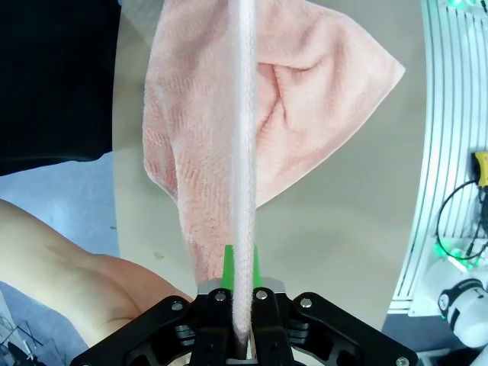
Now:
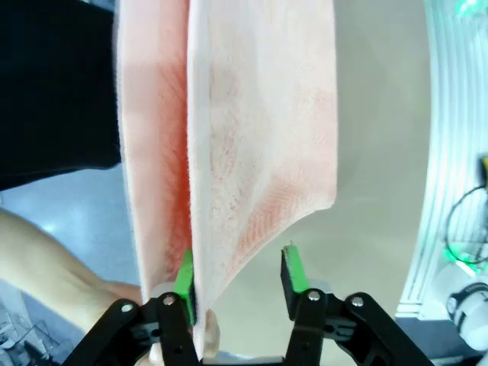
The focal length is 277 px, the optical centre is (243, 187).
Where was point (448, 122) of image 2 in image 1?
[440, 116]
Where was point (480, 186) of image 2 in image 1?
[472, 181]
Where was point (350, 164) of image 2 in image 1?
[341, 157]
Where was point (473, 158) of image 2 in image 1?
[464, 153]
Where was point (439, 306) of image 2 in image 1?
[430, 303]
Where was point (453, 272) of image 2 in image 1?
[444, 268]
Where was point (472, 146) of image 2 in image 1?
[464, 140]
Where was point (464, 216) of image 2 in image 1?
[455, 211]
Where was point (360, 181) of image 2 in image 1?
[352, 176]
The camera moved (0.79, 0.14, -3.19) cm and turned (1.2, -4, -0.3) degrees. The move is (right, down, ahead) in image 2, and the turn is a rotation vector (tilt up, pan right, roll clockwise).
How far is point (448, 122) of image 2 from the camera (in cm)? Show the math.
Match in image 1: (440, 116)
Lens distortion: too large to triangulate
Estimated depth ≈ 52.3 cm
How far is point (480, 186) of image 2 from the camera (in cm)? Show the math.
Match in image 1: (472, 181)
Lens distortion: too large to triangulate
Estimated depth ≈ 52.2 cm
